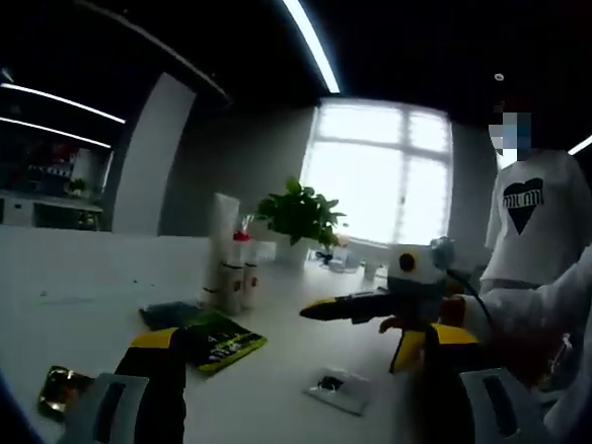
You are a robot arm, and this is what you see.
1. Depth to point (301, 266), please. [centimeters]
92.0
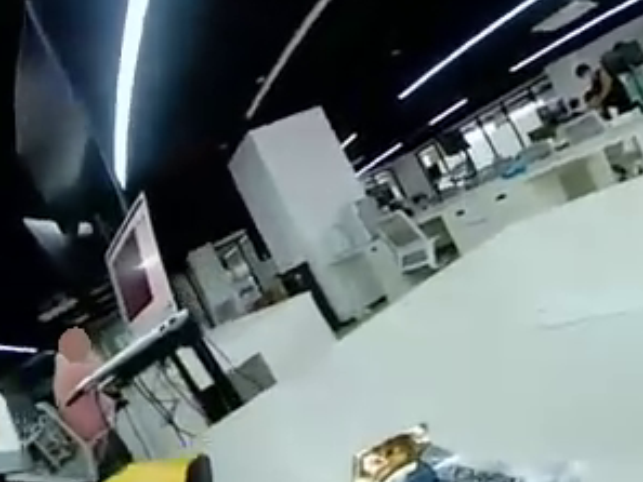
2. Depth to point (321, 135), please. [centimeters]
498.9
